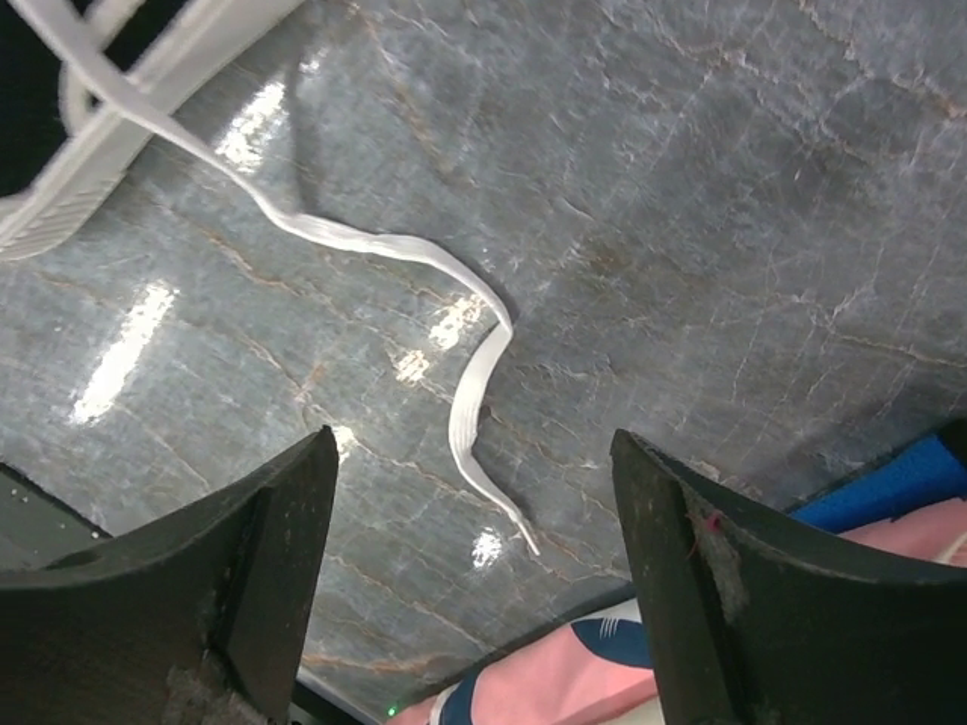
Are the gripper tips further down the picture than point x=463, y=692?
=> No.
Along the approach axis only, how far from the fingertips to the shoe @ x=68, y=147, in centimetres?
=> It's 5.9 centimetres.
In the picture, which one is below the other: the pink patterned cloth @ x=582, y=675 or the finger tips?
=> In the picture, the pink patterned cloth @ x=582, y=675 is below the finger tips.
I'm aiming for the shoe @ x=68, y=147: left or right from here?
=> I'm going with left.
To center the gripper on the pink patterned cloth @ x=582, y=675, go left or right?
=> Pretty sure it's right.
